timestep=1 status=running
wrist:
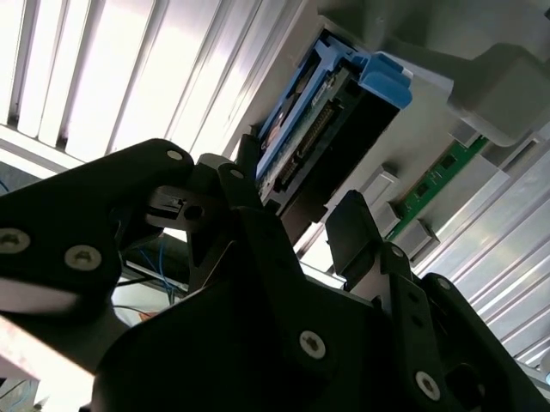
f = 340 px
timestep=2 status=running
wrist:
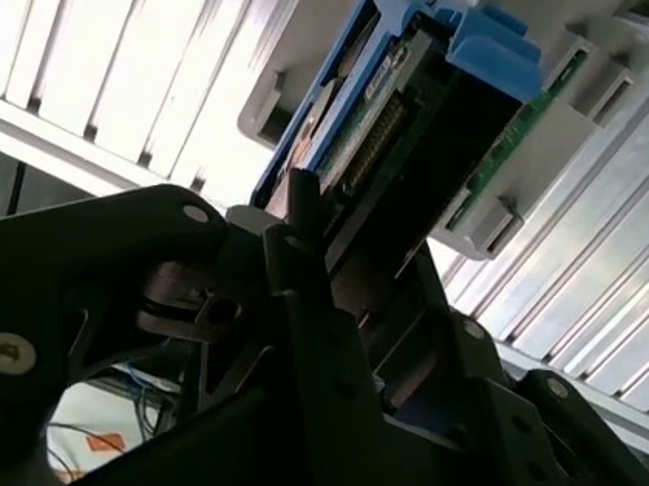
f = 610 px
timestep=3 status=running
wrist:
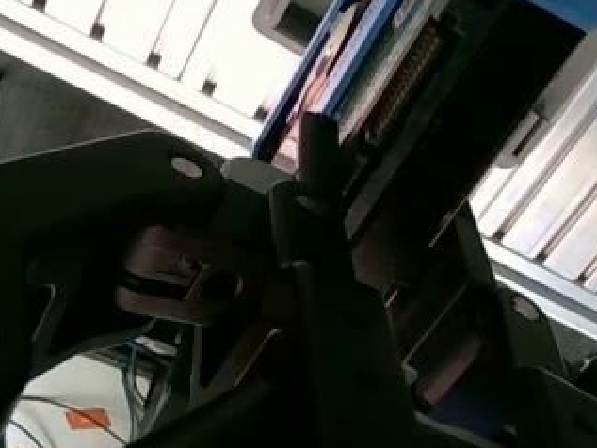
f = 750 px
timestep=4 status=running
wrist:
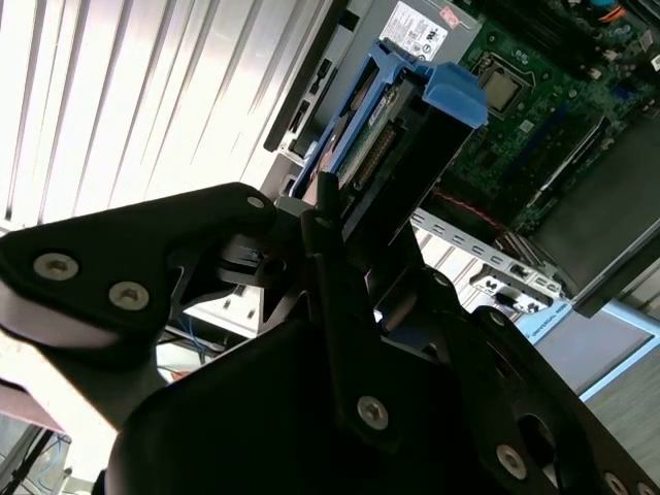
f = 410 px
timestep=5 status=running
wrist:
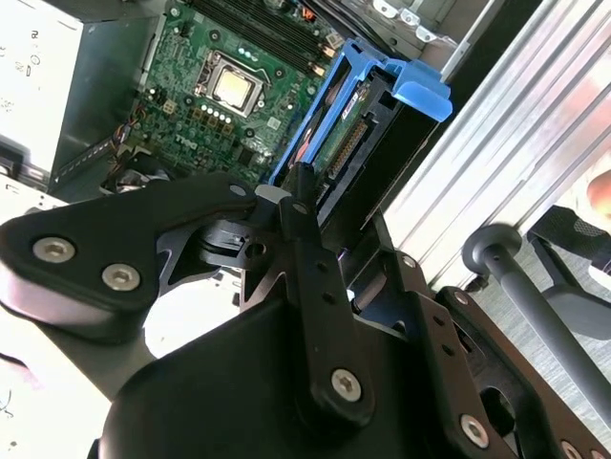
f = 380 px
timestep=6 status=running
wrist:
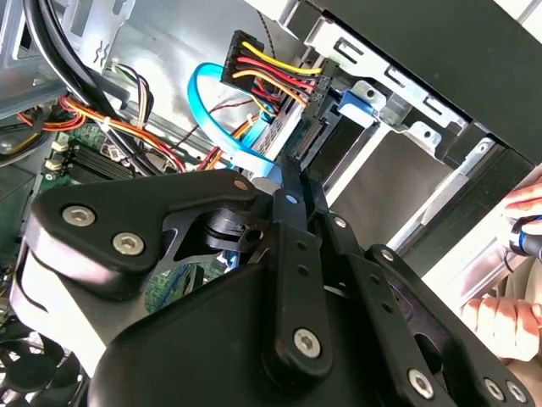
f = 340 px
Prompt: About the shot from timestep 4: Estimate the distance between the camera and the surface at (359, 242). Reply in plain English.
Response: It's 5.5 inches away.

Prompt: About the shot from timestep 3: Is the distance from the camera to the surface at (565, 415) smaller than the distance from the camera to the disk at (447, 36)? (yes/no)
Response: Yes

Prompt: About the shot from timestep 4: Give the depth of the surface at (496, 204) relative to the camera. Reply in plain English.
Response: The depth is 19.1 inches.

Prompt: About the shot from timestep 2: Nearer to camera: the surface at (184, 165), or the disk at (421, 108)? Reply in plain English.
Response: I'd say the disk at (421, 108).

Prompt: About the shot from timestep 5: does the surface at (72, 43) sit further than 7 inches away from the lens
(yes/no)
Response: Yes

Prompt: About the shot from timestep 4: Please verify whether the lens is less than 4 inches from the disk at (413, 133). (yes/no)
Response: No

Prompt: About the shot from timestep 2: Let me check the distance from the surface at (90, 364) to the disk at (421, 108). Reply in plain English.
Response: I'd say 3.1 inches.

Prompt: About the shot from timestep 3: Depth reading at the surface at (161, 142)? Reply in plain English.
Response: Looks like 4.6 inches.

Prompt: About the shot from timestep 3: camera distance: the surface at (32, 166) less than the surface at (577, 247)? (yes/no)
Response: Yes

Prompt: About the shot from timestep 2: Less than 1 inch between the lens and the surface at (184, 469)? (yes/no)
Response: No

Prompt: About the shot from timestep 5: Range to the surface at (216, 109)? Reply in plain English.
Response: The surface at (216, 109) sits about 16.7 inches away.

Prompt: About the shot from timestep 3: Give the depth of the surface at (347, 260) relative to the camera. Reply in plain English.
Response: Its depth is about 4.2 inches.

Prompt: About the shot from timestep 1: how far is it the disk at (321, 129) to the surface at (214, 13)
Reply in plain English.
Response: They're about 6.7 inches apart.

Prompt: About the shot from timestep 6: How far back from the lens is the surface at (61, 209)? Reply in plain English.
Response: Estimated at 2.8 inches.

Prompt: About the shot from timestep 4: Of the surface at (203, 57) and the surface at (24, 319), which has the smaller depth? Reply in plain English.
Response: The surface at (24, 319), by the look of it.

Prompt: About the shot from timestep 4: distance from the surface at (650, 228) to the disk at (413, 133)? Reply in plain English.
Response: Close to 13.9 inches.

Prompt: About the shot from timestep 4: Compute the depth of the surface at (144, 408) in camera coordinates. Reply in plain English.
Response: It's roughly 2.3 inches from the lens.

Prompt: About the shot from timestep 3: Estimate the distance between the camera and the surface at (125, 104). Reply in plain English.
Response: Around 20.4 inches.

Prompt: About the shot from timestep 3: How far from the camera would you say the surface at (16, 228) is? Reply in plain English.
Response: Estimated at 3.5 inches.

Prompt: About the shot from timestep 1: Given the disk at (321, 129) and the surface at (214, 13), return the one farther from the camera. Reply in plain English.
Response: Probably the surface at (214, 13).

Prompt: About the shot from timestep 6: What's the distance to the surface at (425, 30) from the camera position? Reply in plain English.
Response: Close to 4.9 inches.

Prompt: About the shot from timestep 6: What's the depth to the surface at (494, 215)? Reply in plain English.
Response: Roughly 14.6 inches from the viewpoint.

